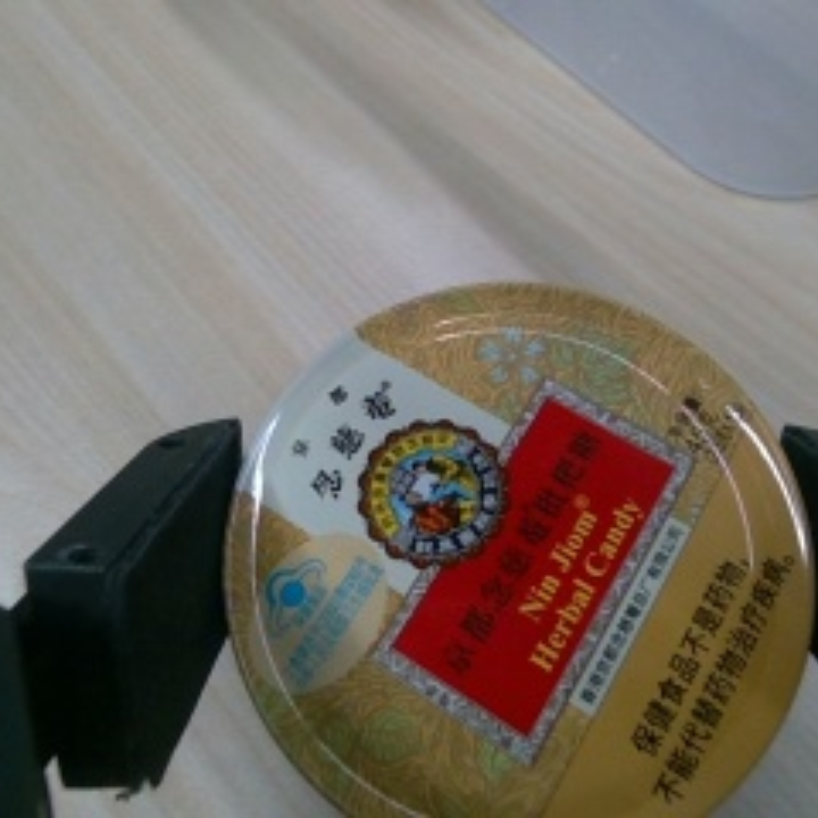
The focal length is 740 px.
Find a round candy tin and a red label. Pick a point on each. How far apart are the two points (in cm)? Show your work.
Round candy tin: at (519, 584), depth ≈ 8.0 cm
Red label: at (495, 628), depth ≈ 7.8 cm
Offset in the image plane ≈ 0.5 cm
Depth offset = 8.0 - 7.8 = 0.2 cm
Distance = √(offset in the image plane² + depth offset²) = √(0.5² + 0.2²) = 0.5 cm
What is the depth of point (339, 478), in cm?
8.2
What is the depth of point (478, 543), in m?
0.081
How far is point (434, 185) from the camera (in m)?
0.171
